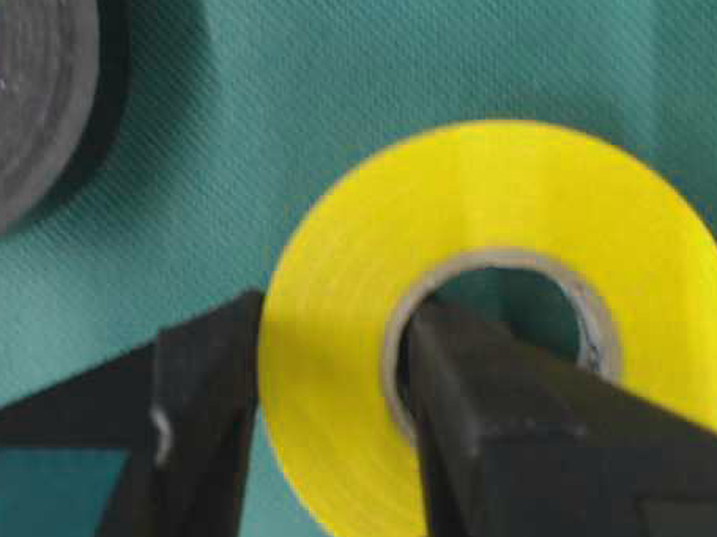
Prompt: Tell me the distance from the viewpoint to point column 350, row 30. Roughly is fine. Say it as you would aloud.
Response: One hundred sixty-eight millimetres

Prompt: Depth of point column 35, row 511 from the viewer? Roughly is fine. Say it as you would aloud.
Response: Eighty millimetres

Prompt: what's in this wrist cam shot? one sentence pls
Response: A roll of yellow tape on a green surface with dark gripper fingers around its side, and part of a dark grey or black roll at the upper left.

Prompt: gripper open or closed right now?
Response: partly open, fingers apart around the roll's side

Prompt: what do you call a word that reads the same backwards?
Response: It's called a palindrome, like "level".

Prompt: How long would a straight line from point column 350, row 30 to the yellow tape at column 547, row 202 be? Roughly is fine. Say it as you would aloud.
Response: Forty-eight millimetres

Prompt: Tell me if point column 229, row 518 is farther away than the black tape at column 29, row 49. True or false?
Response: False

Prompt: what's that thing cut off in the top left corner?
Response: a dark roll, looks like black tape

